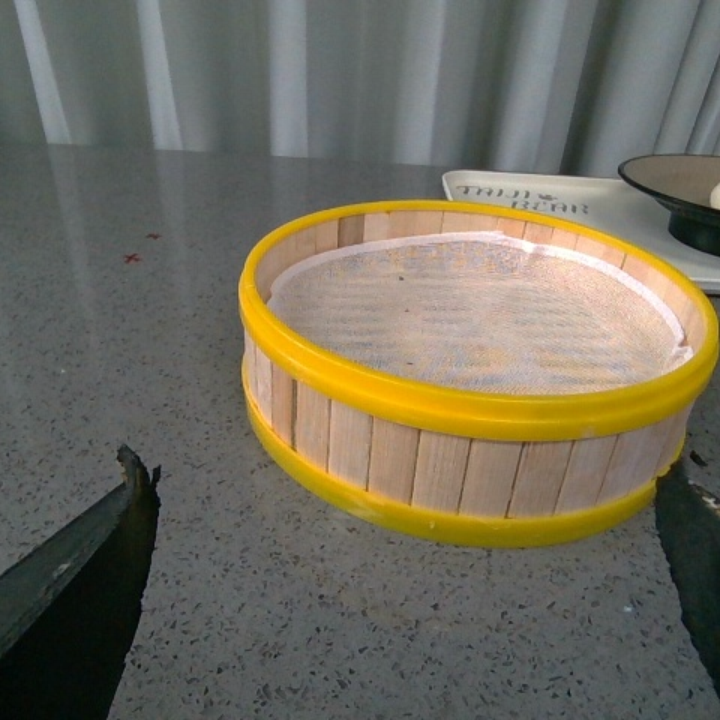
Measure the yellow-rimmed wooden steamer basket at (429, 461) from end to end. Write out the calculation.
Actual size ≈ 17.6 cm
Opposite edges: (244, 338), (689, 409)
Size in pixels = √((689 − 244)² + (409 − 338)²) = 451 px
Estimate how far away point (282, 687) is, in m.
0.179
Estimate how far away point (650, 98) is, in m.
0.673
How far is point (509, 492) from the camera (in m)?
0.215
